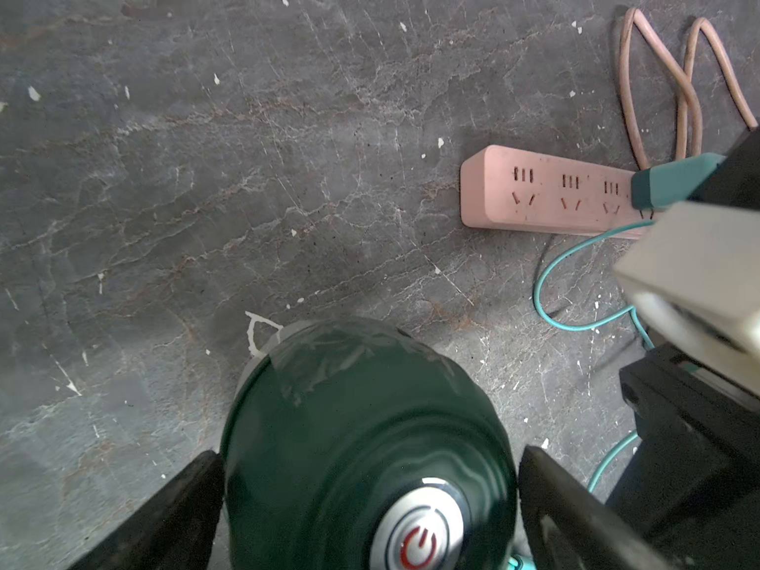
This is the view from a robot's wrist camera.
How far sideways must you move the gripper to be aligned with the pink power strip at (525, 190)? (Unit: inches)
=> 3.8 inches to the right
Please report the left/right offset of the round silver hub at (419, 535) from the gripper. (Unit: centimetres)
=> 1.1 centimetres to the right
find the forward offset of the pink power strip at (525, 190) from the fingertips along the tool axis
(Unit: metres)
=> About 0.147 metres
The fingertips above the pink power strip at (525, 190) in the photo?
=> No
